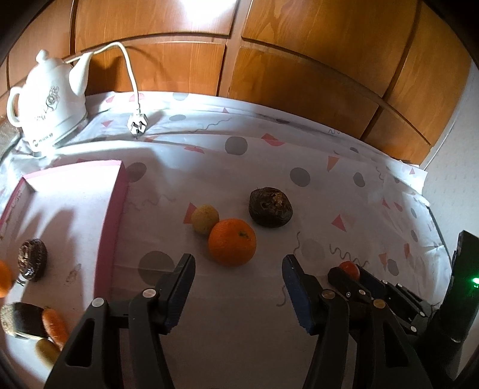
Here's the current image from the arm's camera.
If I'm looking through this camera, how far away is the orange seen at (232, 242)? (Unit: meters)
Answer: about 0.134 meters
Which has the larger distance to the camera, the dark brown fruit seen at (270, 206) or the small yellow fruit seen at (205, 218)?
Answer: the dark brown fruit
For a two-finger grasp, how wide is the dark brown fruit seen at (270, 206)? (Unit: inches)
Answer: about 1.9 inches
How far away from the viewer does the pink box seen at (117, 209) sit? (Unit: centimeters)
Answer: about 14.2 centimeters
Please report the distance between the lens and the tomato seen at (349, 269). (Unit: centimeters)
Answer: about 15.6 centimeters
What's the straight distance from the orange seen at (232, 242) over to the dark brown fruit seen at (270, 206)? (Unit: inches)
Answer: about 2.5 inches
